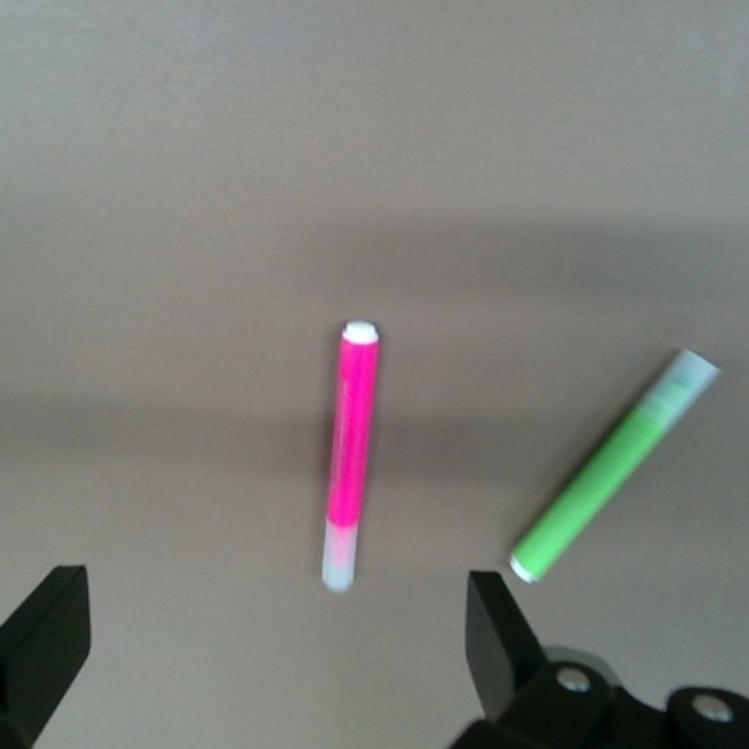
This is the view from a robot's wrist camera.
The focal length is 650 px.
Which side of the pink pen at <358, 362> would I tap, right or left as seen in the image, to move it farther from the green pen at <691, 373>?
right
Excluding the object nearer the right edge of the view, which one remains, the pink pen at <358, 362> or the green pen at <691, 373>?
the pink pen
